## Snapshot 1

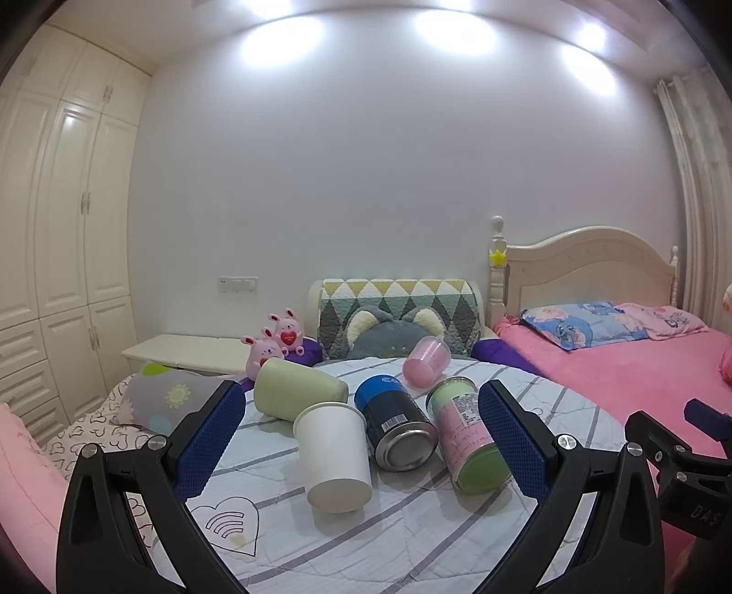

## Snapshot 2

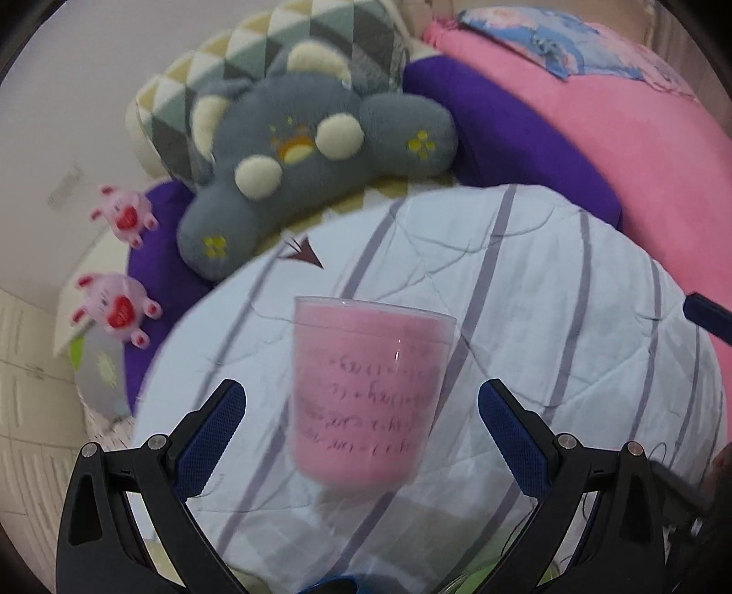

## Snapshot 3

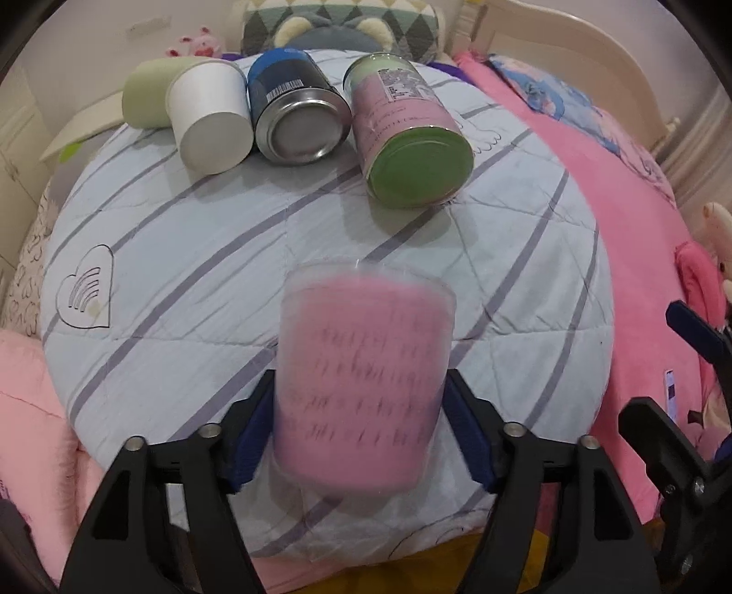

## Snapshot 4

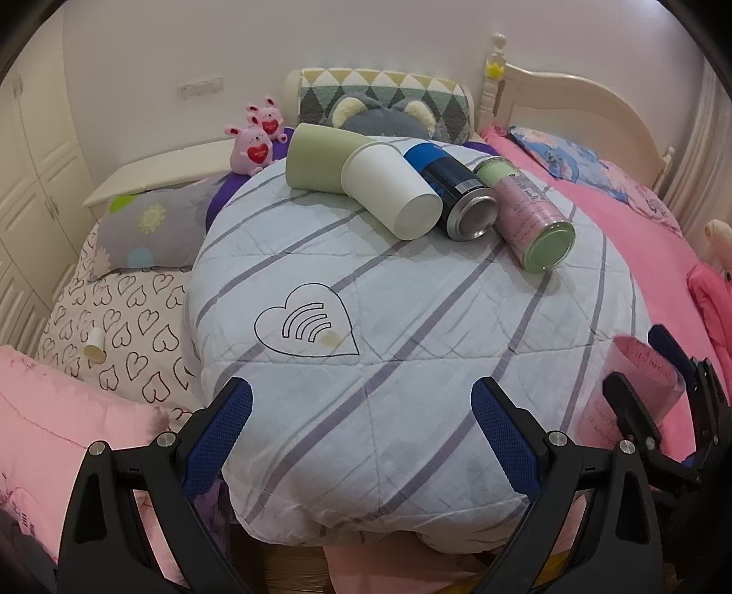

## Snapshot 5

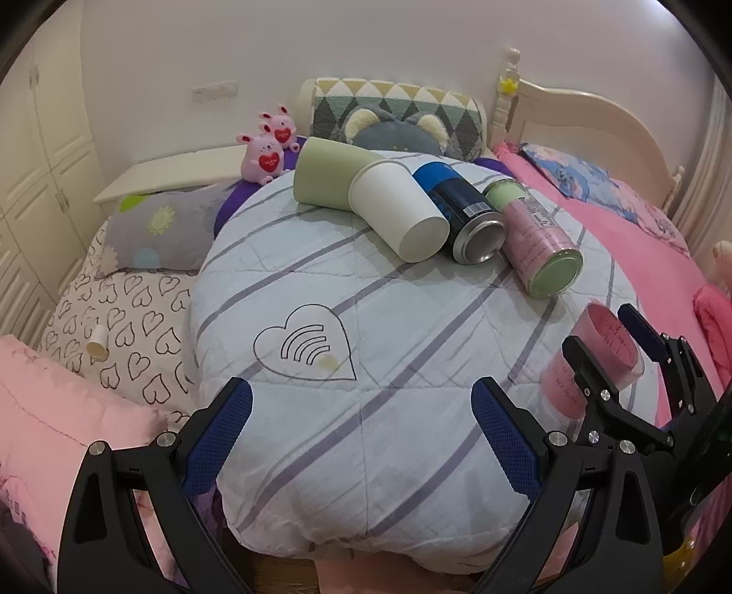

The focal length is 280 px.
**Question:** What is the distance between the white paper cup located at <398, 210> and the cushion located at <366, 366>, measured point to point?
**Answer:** 12.8 cm

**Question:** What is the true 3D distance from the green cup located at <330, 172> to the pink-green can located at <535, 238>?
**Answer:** 20.5 cm

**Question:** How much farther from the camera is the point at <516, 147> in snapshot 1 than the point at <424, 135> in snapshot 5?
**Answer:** 29.0 cm

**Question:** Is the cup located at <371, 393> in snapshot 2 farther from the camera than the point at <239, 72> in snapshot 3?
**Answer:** No

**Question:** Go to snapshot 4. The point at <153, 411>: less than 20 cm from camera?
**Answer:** No

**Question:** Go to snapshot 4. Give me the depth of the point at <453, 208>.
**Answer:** 22.7 cm

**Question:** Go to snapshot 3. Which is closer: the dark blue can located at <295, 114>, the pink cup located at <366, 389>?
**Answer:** The pink cup

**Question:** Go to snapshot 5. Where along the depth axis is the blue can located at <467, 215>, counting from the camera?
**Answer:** 22.4 cm

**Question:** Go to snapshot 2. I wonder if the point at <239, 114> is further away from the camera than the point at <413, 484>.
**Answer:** Yes

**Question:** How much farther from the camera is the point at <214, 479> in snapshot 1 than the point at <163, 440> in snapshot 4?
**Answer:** 14.3 cm

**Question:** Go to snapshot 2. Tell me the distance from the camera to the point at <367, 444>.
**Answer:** 8.5 cm

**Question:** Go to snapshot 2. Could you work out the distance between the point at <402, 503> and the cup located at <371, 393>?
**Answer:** 8.1 cm

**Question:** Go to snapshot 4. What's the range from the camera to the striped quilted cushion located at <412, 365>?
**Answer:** 17.1 cm

